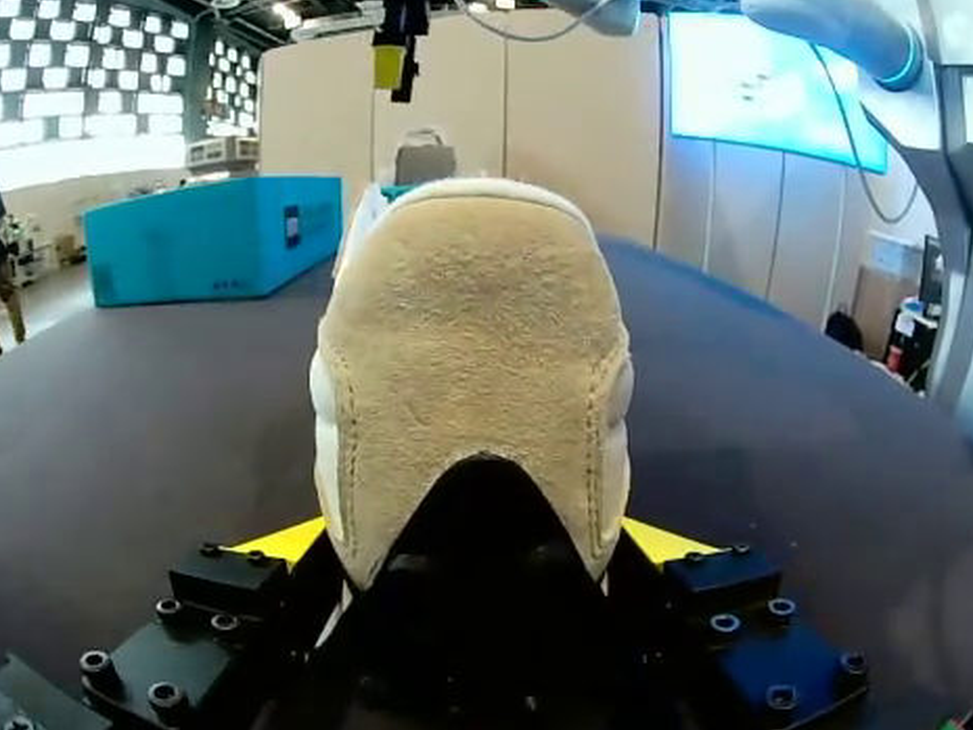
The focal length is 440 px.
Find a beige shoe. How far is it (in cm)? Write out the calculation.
Pixel: (473, 339)
Edge pixels: (310, 388), (630, 373)
Span in pixels = √((630 − 310)² + (388 − 373)²) = 320 px
Actual span ≈ 6.7 cm
Depth = focal length × actual span / span in pixels = 440 × 6.7 / 320 = 9.2 cm
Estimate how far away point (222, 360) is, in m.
0.298
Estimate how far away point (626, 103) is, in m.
1.883
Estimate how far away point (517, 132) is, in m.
2.081
